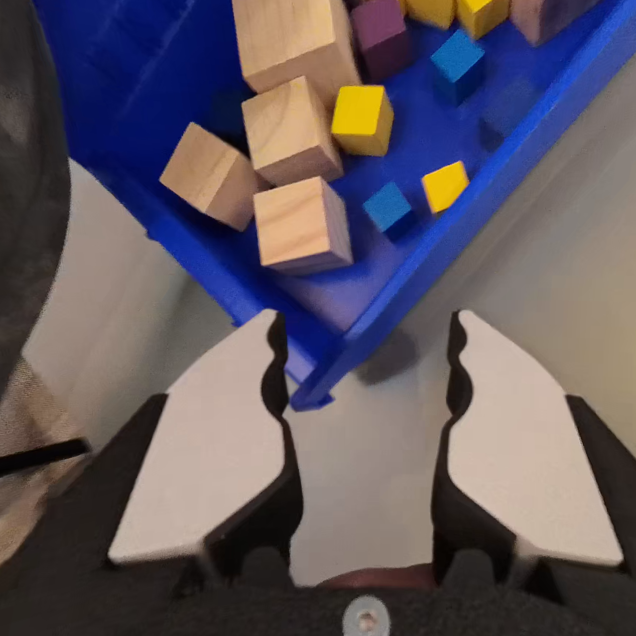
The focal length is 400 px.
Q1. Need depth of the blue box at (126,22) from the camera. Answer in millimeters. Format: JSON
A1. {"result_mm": 228}

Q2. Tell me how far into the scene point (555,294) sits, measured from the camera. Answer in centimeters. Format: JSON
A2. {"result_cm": 19.6}

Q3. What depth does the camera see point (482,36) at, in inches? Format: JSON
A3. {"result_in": 8.7}

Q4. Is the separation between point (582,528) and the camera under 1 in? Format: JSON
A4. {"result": false}

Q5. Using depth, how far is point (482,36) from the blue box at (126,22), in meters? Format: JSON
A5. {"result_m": 0.185}

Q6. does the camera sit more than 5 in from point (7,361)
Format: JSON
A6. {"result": true}

